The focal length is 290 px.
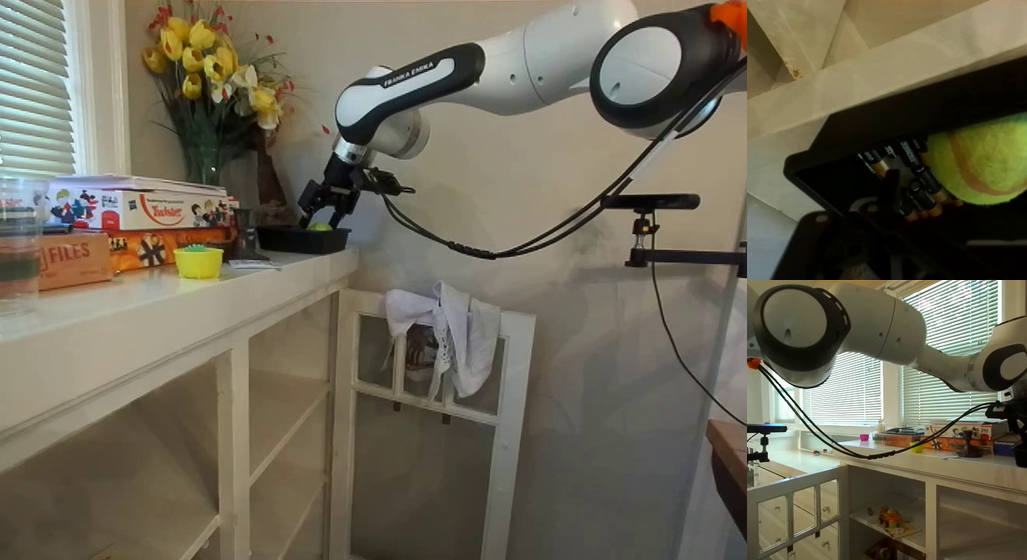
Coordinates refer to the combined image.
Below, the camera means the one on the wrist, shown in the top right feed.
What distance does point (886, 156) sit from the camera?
0.658 feet

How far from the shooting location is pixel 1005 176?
12.9 cm

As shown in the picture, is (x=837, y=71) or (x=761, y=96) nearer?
(x=837, y=71)

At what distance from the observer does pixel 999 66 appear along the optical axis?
13.6 centimetres

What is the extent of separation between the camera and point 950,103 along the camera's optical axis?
0.129 meters

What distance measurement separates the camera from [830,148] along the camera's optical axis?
14.4 centimetres

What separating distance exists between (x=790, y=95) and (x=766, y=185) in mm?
82

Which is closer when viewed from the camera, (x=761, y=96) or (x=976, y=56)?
(x=976, y=56)

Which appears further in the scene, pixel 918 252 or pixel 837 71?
pixel 837 71

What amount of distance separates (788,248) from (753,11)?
8.26 inches

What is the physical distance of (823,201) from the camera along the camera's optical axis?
17.6 centimetres

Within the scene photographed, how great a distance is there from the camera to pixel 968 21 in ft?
0.535

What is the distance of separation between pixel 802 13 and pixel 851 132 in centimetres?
17.7

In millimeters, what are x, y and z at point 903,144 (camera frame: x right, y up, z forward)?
(11, -3, 185)

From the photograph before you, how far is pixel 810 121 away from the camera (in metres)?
0.183

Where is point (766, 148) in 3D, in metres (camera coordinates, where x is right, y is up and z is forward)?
(-0.081, -0.006, 0.209)

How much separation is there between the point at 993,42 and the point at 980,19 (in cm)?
2.7

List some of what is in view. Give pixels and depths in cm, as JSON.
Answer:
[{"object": "batteries", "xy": [928, 181], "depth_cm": 21.5}, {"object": "black tray", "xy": [946, 103], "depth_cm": 13.1}, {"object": "ball", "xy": [986, 159], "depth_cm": 12.8}]
